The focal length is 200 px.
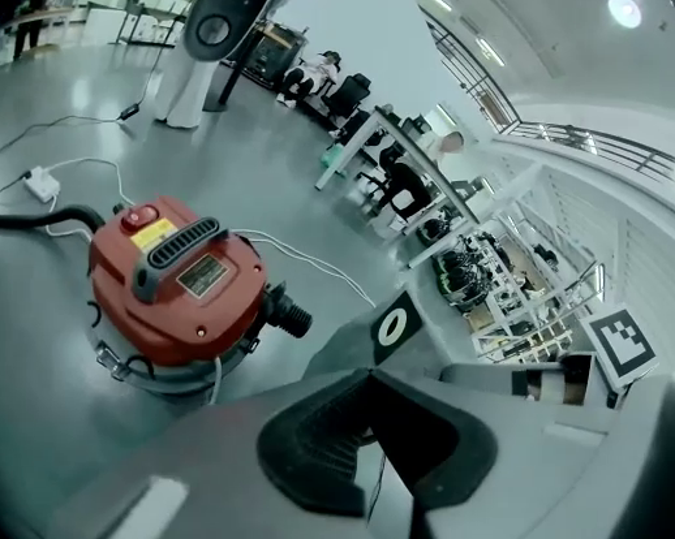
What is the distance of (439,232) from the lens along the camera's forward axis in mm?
2457

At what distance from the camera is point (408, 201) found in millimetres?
2266

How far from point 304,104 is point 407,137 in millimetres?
2766

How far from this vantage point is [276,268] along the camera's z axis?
868 millimetres

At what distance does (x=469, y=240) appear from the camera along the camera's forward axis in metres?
2.719

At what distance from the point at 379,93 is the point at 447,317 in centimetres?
379.6

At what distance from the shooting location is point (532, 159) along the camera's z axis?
2.332 metres

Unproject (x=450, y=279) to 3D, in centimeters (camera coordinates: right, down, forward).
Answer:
(125.8, 10.5, 197.5)

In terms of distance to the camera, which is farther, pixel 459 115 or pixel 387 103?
pixel 459 115

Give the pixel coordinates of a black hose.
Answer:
(4, 221)

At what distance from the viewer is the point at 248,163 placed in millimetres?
1187

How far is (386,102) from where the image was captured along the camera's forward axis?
2.850 meters

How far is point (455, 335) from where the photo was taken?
1.629 metres

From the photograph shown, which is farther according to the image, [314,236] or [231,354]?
[314,236]

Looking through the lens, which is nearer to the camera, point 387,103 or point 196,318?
point 196,318

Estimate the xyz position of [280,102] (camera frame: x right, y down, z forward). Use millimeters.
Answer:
(-916, -2480, 2428)

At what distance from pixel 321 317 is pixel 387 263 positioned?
0.883 metres

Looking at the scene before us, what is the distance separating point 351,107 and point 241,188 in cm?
295.5
